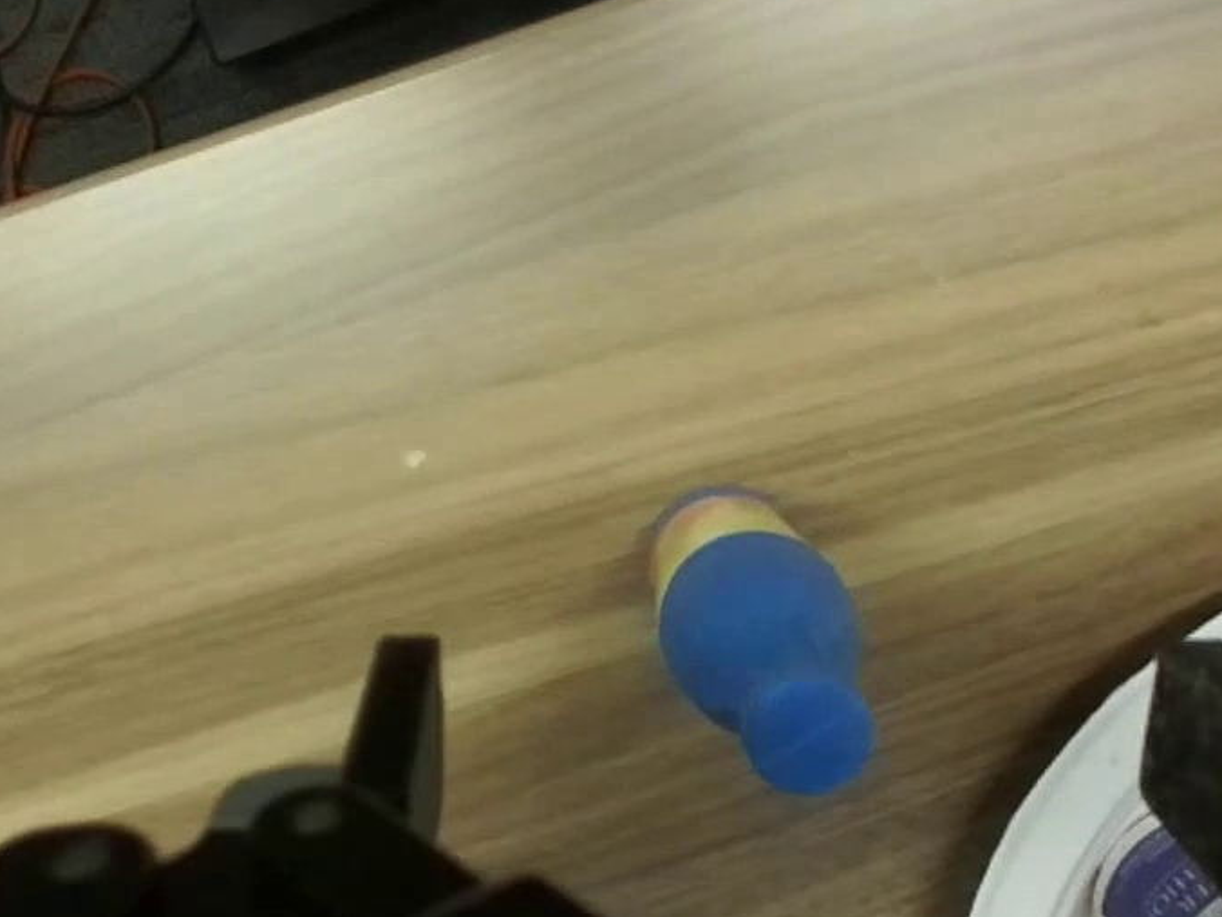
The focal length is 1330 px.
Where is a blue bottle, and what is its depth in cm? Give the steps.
Position in the image: (756, 614)
Edges: (695, 705), (834, 572)
Size in pixels = √((834 - 695)² + (705 - 572)²) = 192 px
Real size ≈ 3.1 cm
Distance = focal length · real size / size in pixels = 1330 · 3.1 / 192 = 21.5 cm
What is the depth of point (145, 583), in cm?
28.5
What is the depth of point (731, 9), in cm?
26.3
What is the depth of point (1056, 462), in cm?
27.7
